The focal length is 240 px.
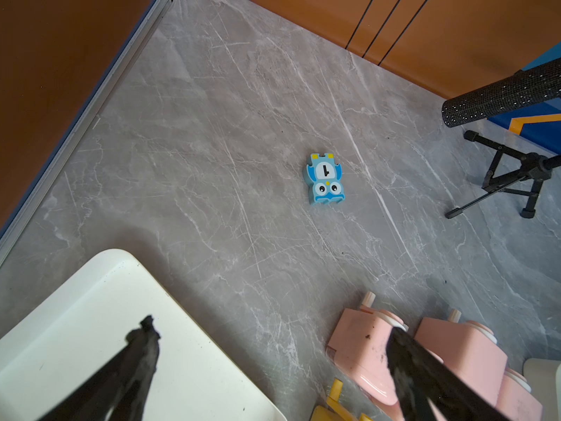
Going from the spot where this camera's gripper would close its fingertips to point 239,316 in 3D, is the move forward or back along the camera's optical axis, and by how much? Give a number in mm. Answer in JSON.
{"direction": "forward", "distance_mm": 193}

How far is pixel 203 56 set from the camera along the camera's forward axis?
0.364 m

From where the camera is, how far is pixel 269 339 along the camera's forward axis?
0.955 ft

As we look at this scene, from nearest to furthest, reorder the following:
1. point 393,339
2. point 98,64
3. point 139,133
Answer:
point 393,339
point 139,133
point 98,64

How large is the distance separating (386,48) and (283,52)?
7.83 inches

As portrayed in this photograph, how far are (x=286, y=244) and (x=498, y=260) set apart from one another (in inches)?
14.21

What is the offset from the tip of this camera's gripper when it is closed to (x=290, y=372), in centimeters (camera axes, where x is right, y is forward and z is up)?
(1.4, 19.2, -13.4)

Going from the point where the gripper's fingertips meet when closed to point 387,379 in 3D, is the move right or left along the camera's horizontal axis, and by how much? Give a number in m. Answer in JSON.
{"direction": "right", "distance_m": 0.106}

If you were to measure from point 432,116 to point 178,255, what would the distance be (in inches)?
19.12

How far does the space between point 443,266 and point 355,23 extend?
1.358ft

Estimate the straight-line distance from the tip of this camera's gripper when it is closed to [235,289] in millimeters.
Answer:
212

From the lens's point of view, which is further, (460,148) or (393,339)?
(460,148)

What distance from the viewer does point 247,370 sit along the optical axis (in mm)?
278

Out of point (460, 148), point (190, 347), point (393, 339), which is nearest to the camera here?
point (393, 339)

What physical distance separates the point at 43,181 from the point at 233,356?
1.049 ft

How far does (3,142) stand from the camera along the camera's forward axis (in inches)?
10.33

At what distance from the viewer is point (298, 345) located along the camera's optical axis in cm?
29.7

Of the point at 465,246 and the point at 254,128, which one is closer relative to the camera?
the point at 254,128

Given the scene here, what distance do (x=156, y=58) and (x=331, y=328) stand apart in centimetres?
43.9

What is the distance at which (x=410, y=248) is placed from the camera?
0.365 metres

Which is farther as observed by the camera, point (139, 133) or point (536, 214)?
point (536, 214)

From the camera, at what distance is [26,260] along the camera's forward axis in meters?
0.255

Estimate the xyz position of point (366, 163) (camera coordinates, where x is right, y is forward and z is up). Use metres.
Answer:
(0.139, 0.384, 0.071)

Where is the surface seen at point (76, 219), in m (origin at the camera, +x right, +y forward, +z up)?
(-0.242, 0.275, -0.010)

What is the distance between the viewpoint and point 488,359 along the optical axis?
0.869 feet

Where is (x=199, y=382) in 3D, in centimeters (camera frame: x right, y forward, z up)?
(-9.0, 26.2, -17.9)

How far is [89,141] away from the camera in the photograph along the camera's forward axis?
29.8cm
